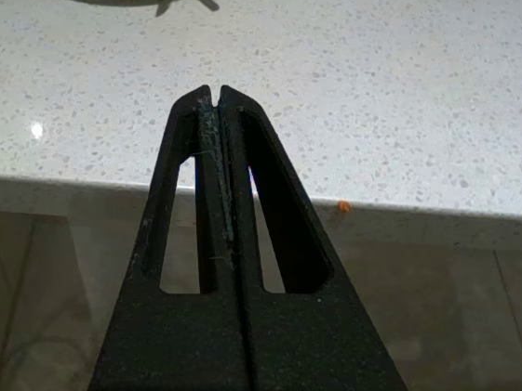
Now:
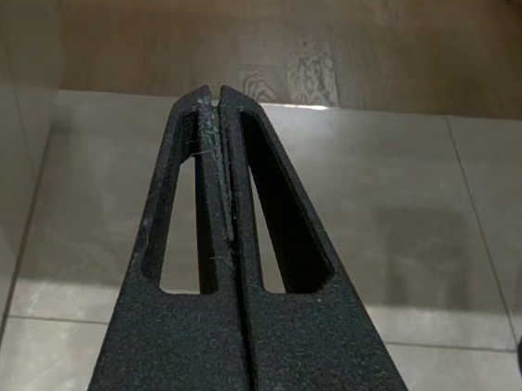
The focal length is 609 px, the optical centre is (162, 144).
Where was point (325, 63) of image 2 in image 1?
hidden
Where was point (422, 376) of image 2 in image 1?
out of view
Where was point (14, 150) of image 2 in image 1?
out of view
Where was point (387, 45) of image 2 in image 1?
hidden
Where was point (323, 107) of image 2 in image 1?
hidden
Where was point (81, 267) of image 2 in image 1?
out of view
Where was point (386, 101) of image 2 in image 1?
hidden
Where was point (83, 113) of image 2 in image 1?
hidden
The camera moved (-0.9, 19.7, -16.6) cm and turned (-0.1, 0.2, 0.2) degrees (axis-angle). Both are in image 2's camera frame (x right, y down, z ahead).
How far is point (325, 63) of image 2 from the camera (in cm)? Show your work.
Match in image 1: hidden, so can't triangulate
Depth ≈ 170.4 cm
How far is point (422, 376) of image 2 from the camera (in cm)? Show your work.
Match in image 1: out of view, so can't triangulate
Depth ≈ 113.6 cm
